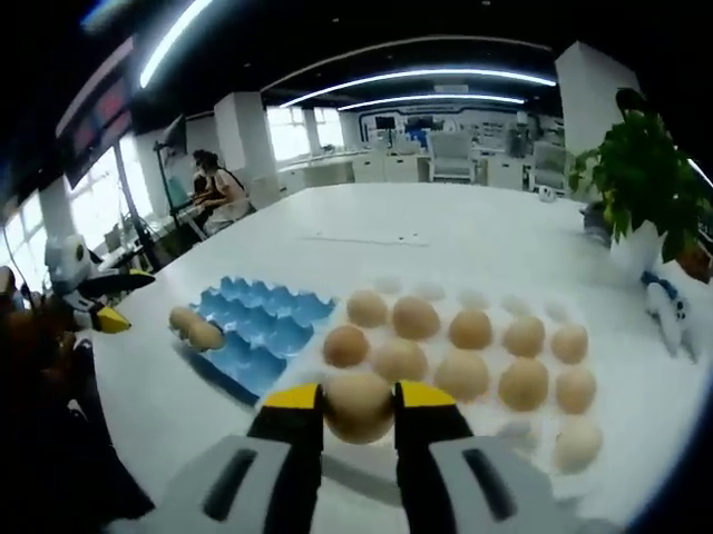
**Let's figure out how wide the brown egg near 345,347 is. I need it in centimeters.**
3.9 cm

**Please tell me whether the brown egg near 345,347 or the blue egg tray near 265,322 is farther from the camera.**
the blue egg tray

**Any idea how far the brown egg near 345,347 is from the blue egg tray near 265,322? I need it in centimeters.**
12.5 cm

